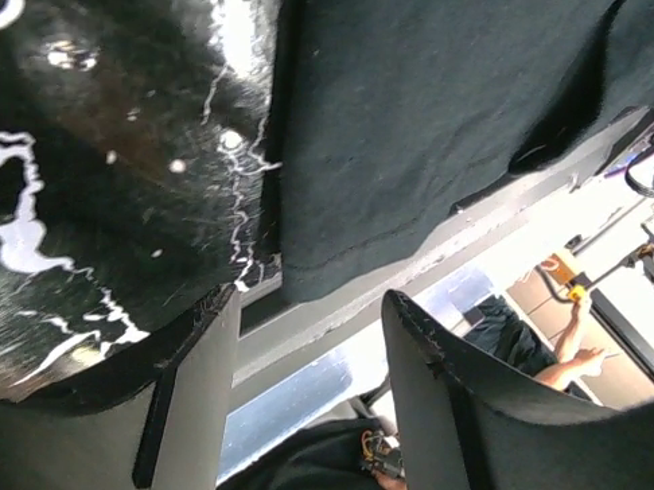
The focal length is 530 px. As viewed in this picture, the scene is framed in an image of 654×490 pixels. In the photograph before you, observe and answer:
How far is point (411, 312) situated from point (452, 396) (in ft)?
0.142

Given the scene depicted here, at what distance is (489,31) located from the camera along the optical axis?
0.122 metres

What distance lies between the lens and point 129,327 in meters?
0.147

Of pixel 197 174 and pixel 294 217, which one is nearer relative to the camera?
pixel 197 174

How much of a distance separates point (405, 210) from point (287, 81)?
0.083m

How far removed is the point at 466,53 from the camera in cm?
12.3

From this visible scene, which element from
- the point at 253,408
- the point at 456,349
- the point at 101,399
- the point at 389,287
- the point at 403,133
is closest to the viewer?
the point at 101,399

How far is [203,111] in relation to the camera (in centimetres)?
9.3

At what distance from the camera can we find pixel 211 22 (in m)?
0.078

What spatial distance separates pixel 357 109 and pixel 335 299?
158 mm

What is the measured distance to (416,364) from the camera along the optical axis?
0.102 metres

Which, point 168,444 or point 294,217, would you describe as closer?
point 168,444

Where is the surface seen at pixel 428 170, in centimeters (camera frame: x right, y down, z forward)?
(3.2, -2.3, 16.4)

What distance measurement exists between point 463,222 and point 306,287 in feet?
0.498

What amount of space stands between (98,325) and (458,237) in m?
0.228

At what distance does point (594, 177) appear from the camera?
1.454ft

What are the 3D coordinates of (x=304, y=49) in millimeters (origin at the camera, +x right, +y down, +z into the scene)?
(-4, -34, 91)

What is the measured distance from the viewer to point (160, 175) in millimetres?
101

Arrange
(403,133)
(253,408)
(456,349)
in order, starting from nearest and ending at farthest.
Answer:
(456,349) < (403,133) < (253,408)

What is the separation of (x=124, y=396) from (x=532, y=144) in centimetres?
19.2

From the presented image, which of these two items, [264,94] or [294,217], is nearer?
[264,94]

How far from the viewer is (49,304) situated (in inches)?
4.48

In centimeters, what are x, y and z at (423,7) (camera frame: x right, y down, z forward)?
(1.8, -4.5, 9.9)
